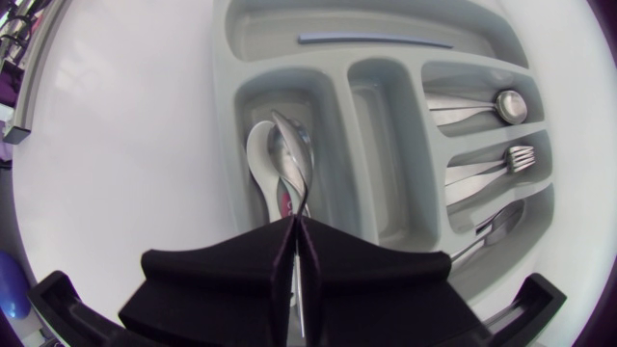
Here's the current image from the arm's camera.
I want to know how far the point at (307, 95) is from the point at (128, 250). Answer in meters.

0.187

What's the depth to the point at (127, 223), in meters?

0.132

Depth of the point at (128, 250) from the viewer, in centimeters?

13.0

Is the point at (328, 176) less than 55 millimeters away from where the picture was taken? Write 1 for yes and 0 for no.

0

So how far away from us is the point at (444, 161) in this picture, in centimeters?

11.3

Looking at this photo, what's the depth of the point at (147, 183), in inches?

5.4

